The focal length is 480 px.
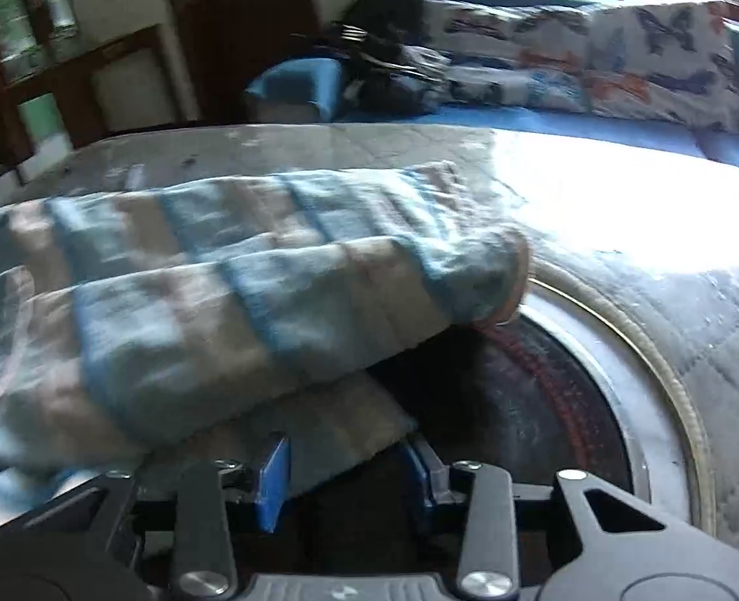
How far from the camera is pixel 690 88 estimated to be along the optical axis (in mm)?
1247

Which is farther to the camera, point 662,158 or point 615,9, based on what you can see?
point 615,9

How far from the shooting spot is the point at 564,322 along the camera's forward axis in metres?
0.226

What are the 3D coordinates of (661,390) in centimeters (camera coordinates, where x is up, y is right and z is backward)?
(-3.8, 13.1, -18.5)

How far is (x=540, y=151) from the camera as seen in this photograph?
1.255ft

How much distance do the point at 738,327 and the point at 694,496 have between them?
119 mm

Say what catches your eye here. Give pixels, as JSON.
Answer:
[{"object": "cloth", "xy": [189, 293]}]

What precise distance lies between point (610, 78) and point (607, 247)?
1453 millimetres

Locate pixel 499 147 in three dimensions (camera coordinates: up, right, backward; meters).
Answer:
(0.132, 0.113, -0.395)

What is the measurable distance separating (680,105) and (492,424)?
1.625 meters

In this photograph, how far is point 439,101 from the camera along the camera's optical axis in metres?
1.447

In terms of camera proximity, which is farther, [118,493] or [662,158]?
[662,158]

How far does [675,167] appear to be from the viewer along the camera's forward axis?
34.8cm

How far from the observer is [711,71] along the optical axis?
3.916ft

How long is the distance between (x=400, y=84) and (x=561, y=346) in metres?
1.302

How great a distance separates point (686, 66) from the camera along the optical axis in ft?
4.032

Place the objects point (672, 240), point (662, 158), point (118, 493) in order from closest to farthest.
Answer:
point (118, 493) < point (672, 240) < point (662, 158)

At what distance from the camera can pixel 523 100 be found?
1389 millimetres
